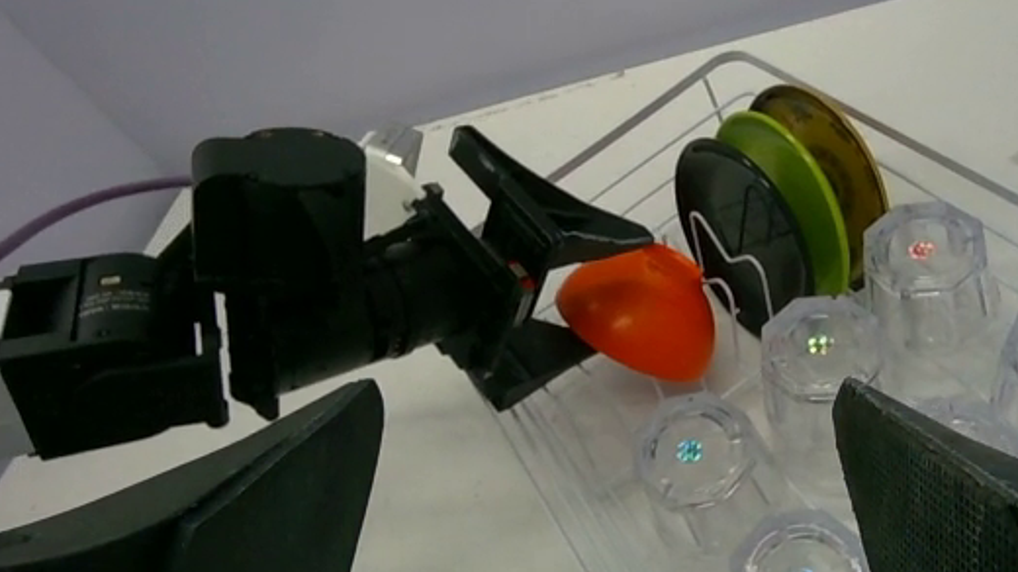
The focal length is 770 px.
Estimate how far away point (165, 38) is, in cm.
90.8
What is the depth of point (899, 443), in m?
0.12
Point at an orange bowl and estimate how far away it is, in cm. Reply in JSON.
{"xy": [639, 304], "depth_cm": 46.6}
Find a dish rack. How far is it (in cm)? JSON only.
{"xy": [574, 431], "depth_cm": 56.2}
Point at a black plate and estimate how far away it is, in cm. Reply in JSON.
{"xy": [721, 187], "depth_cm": 50.6}
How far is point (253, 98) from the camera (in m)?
0.97
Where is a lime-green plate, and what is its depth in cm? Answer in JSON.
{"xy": [746, 132], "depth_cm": 50.1}
